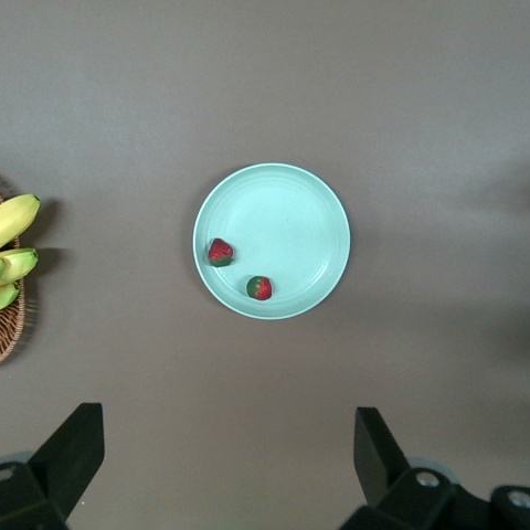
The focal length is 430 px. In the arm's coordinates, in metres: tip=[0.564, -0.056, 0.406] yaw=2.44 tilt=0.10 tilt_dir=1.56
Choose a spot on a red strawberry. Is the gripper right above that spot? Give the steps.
Red strawberry: at (222, 251)
Spot straight below the gripper: (228, 266)
Offset right in the picture ≈ -0.007 m
Offset up in the picture ≈ 0.023 m
Picture right, in the arm's axes = (cos(yaw), sin(yaw)) = (cos(2.44), sin(2.44)) = (-0.764, 0.645)
Picture up, in the arm's axes = (-sin(yaw), cos(yaw)) = (-0.645, -0.764)
Move = offset right · picture right + offset up · picture up = -0.007 · (-0.764, 0.645) + 0.023 · (-0.645, -0.764) = (-0.009, -0.022) m
Target = tip + move = (0.564, -0.056) + (-0.009, -0.022) = (0.555, -0.078) m
Distance to move = √((-0.009)² + (-0.022)²) = 0.024 m
Lined up (within 0.02 m)? 0.024 ≥ 0.02, so no
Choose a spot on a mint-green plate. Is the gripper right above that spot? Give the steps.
Mint-green plate: at (283, 221)
Spot straight below the gripper: (228, 266)
Offset right in the picture ≈ 0.073 m
Offset up in the picture ≈ 0.058 m
Picture right, in the arm's axes = (cos(yaw), sin(yaw)) = (cos(2.44), sin(2.44)) = (-0.764, 0.645)
Picture up, in the arm's axes = (-sin(yaw), cos(yaw)) = (-0.645, -0.764)
Move = offset right · picture right + offset up · picture up = 0.073 · (-0.764, 0.645) + 0.058 · (-0.645, -0.764) = (-0.093, 0.003) m
Target = tip + move = (0.564, -0.056) + (-0.093, 0.003) = (0.471, -0.053) m
Distance to move = √((-0.093)² + 0.003²) = 0.093 m
Lined up (within 0.02 m)? 0.093 ≥ 0.02, so no
